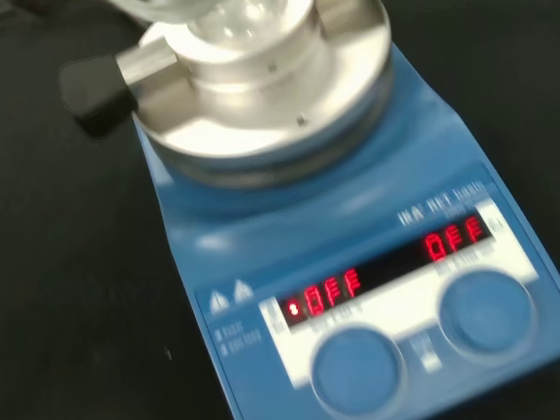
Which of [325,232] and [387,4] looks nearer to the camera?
[325,232]

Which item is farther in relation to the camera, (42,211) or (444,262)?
(42,211)

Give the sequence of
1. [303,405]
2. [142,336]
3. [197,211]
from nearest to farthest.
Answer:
1. [303,405]
2. [197,211]
3. [142,336]

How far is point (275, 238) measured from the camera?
0.29m

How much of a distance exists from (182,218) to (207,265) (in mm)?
33

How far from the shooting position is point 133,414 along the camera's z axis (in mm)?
317

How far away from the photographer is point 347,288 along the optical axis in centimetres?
27.5

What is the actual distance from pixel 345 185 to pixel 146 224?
15.2 cm

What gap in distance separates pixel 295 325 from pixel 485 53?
237mm

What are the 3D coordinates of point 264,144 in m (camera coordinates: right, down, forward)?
(-0.007, -0.031, 0.281)

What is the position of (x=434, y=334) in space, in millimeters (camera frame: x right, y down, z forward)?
(69, 55, 264)

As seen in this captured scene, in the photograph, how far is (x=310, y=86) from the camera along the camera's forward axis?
0.29m

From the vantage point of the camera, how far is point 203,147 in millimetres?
290

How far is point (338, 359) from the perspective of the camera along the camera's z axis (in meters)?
0.26

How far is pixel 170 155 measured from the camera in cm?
30.7

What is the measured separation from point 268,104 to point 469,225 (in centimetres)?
11.1

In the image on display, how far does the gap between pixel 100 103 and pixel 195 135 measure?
0.155 feet

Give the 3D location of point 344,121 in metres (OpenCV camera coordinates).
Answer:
(0.031, -0.043, 0.284)

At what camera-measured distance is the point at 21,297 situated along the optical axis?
37.9 centimetres

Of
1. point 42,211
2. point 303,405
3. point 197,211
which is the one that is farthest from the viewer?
point 42,211

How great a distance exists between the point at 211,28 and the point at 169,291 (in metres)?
0.15

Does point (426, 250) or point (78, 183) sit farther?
point (78, 183)

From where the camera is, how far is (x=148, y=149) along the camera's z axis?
0.34 metres
